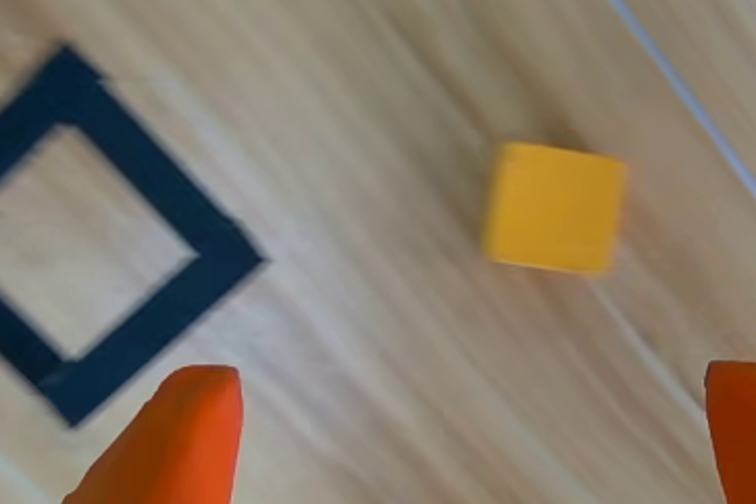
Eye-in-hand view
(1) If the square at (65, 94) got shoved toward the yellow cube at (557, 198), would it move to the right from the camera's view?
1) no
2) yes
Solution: 2) yes
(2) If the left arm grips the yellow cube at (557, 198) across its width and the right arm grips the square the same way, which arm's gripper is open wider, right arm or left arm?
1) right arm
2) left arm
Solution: 1) right arm
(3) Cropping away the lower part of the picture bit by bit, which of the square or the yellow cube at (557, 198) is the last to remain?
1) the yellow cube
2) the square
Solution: 2) the square
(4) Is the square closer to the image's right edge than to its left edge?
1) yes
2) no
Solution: 2) no
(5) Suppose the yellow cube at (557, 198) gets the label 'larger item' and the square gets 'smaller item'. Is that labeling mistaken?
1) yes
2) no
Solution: 1) yes
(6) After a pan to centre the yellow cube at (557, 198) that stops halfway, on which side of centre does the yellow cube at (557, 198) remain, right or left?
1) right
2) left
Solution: 1) right
